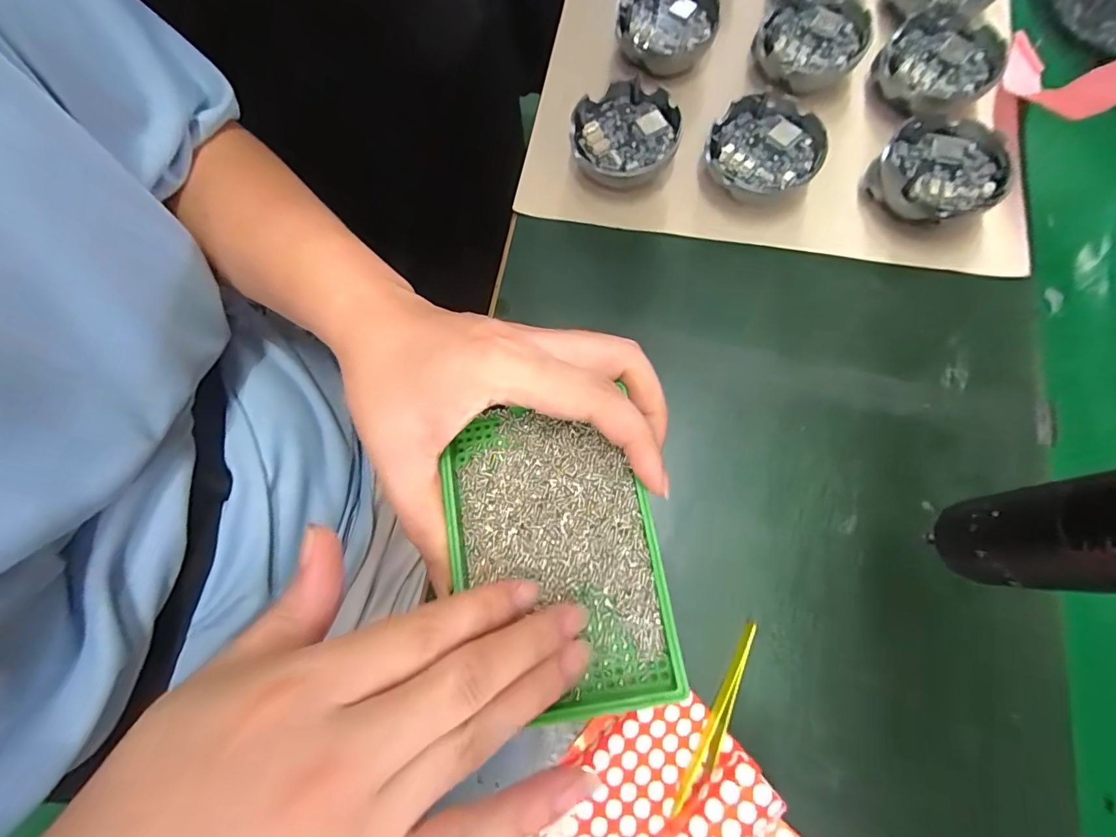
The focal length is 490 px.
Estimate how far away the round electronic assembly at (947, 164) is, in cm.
31.3
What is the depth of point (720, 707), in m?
0.241
